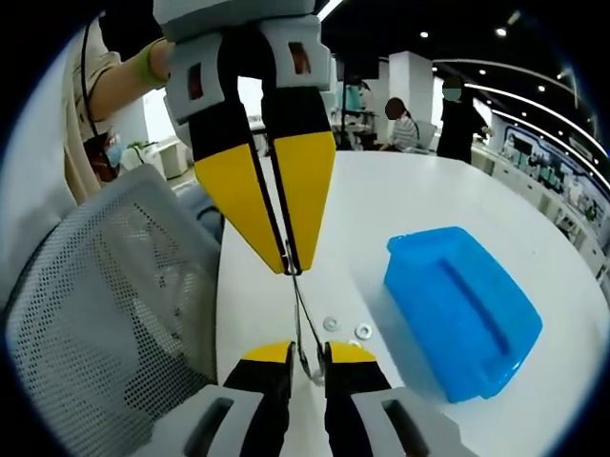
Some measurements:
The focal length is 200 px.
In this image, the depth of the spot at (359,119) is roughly 75.1 inches.
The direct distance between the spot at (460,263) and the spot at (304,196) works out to 9.2 inches.
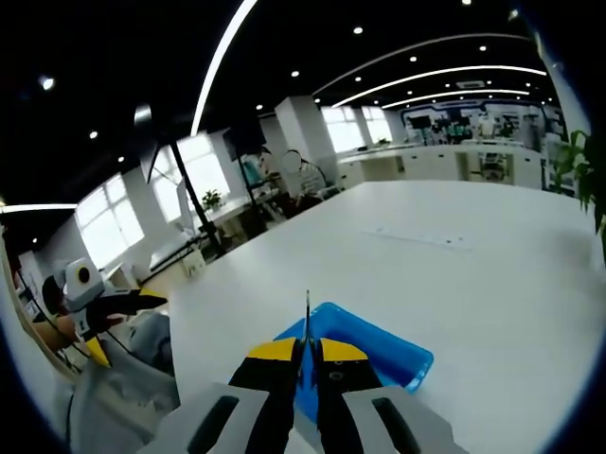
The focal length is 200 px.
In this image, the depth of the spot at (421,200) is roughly 24.4 inches.
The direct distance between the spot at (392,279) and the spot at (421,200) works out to 17.2 inches.
